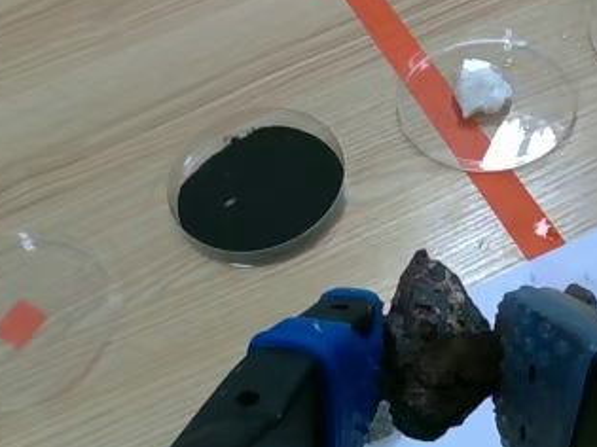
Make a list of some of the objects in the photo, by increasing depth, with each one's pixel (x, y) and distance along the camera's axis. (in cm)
1. clear petri dish: [254, 188]; 36.9 cm
2. white cotton piece: [480, 88]; 37.1 cm
3. clear petri dish: [541, 118]; 37.6 cm

